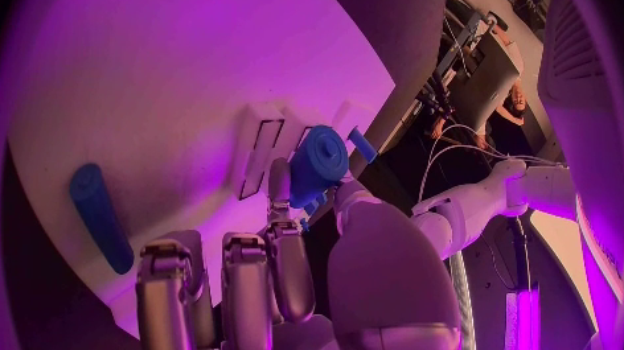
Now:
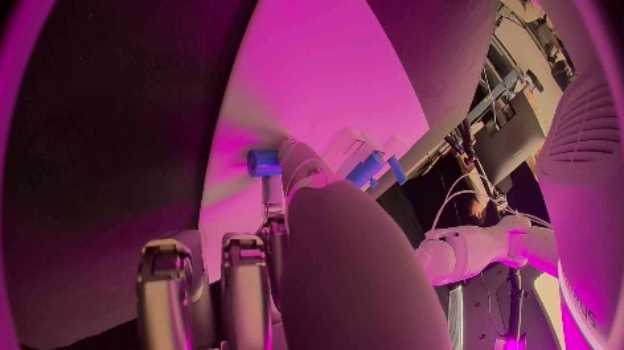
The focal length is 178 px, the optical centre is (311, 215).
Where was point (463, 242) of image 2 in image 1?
[456, 207]
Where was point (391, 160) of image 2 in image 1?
[353, 135]
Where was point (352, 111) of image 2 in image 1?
[242, 78]
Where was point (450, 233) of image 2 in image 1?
[440, 200]
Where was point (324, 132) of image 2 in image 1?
[206, 129]
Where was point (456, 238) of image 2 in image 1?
[448, 204]
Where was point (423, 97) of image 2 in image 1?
[375, 37]
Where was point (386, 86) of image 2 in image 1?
[295, 18]
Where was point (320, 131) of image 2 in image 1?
[195, 130]
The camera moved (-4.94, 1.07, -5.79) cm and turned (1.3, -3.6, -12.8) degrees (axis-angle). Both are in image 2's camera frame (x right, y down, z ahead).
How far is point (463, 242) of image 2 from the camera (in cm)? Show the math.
Match in image 1: (456, 207)
Lens distortion: too large to triangulate
Depth by eye ≈ 33.7 cm
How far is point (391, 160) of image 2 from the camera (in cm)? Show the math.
Match in image 1: (353, 135)
Lens distortion: too large to triangulate
Depth by eye ≈ 27.8 cm
